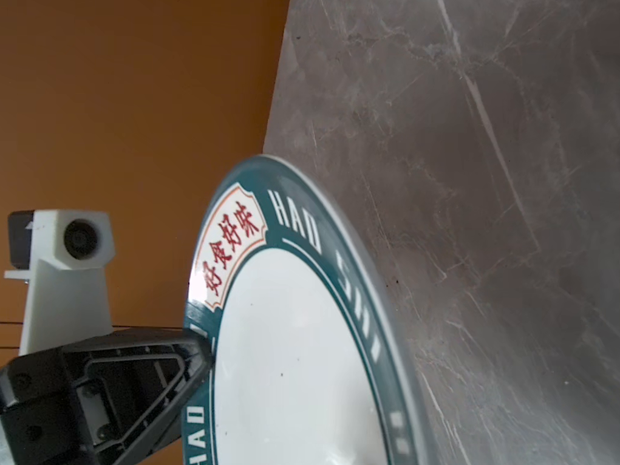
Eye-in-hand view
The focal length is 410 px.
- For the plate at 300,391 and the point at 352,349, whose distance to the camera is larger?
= plate at 300,391
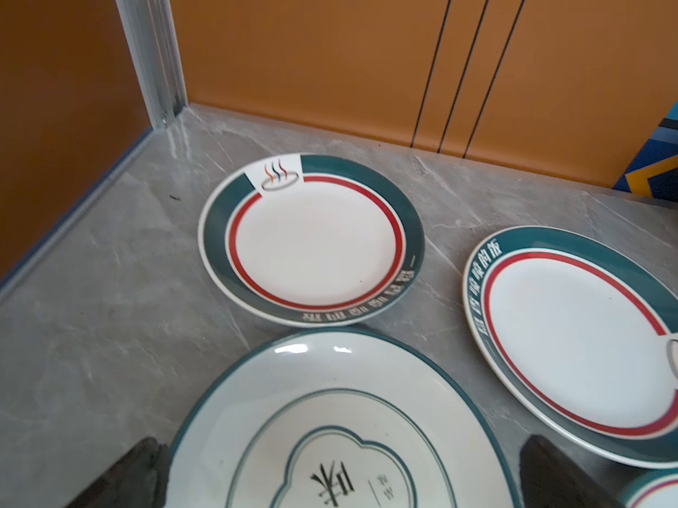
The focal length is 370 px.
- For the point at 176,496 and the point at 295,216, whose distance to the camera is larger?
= point at 295,216
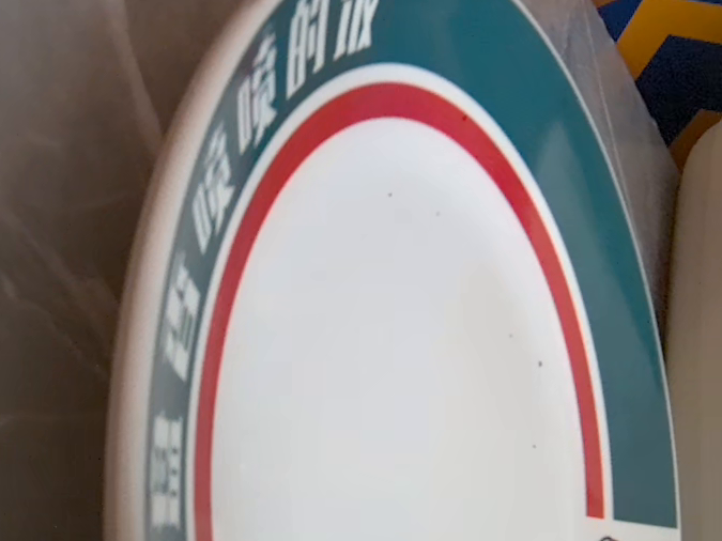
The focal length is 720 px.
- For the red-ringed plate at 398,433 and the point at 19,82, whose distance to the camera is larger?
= red-ringed plate at 398,433
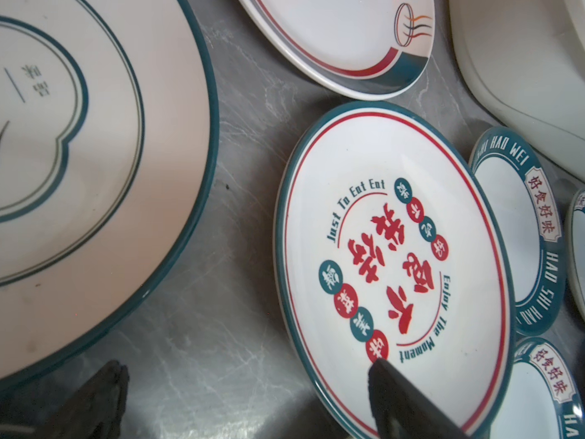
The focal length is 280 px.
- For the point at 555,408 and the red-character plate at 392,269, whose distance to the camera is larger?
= point at 555,408
